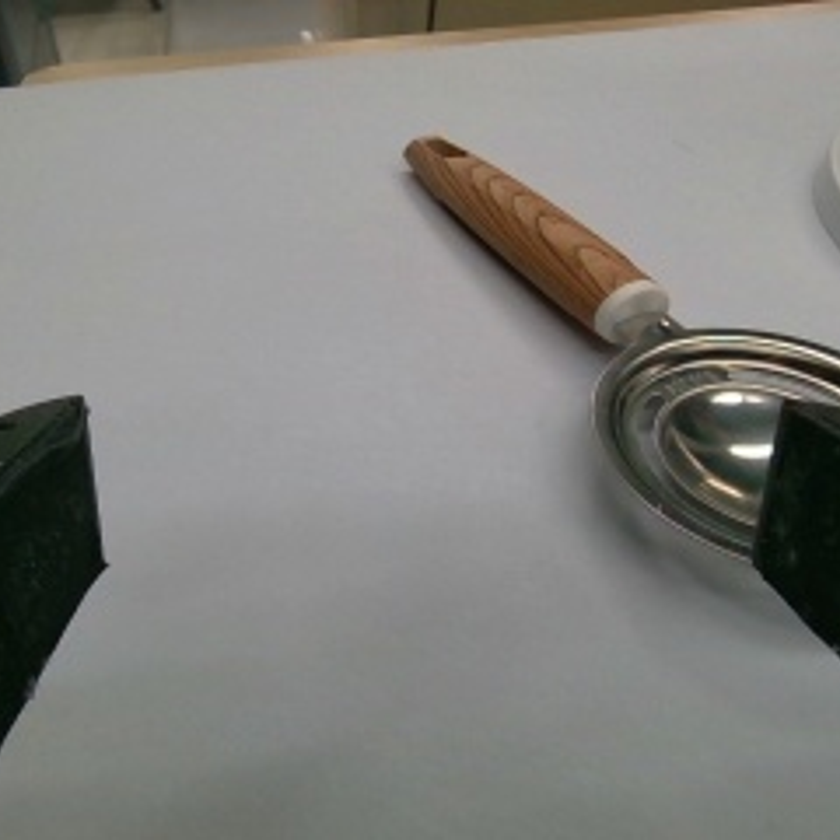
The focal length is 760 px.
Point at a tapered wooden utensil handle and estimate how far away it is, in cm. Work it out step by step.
Location: (579, 271)
Opposite edges: (511, 262), (555, 208)
Size in the image = sqrt((555 - 511)^2 + (262 - 208)^2) = 70 px
Actual size: about 1.9 cm
Distance from the camera = focal length * actual size / size in the image = 760 * 1.9 / 70 = 20.6 cm
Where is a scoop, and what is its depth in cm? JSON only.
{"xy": [698, 386], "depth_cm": 16.7}
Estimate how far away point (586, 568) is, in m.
0.150
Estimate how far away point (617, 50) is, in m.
0.370
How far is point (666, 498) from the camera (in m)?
0.143
